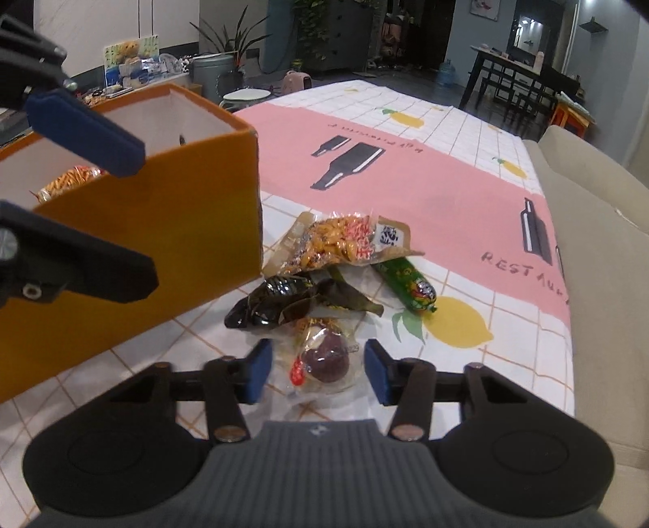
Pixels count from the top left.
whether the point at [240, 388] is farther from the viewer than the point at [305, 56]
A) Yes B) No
B
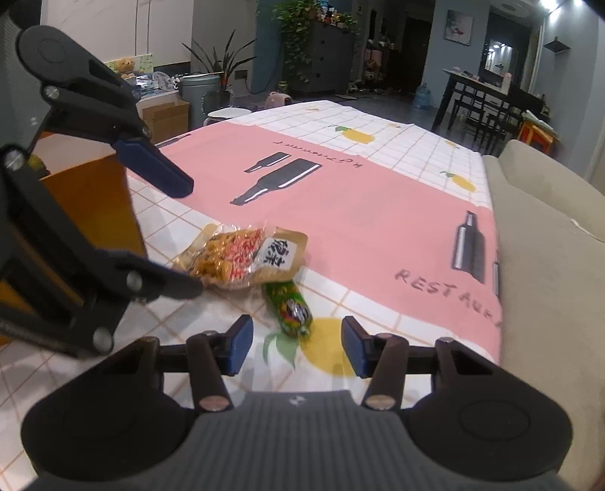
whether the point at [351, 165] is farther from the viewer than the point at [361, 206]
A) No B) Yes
B
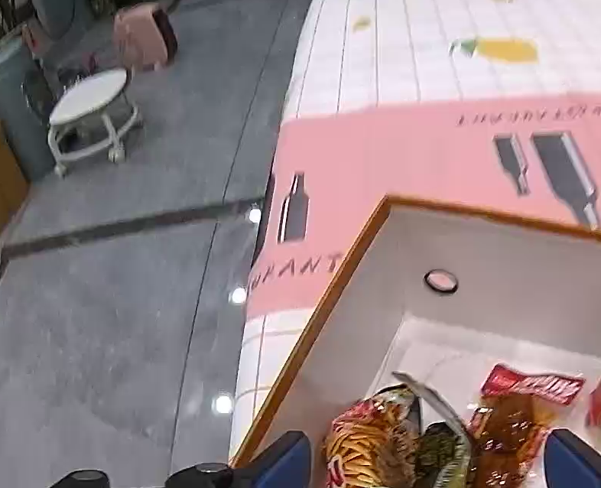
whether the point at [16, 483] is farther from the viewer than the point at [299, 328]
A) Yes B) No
A
